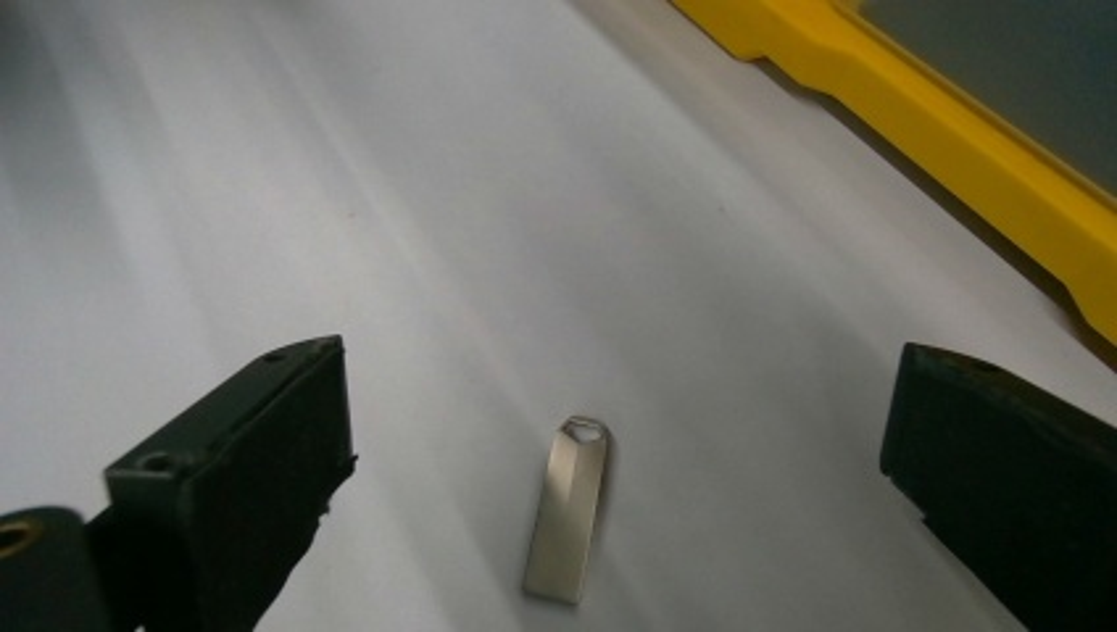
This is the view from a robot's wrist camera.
The length of the small silver metal stick is about 1.5 inches.
The width across the small silver metal stick works out to 0.5 inches.
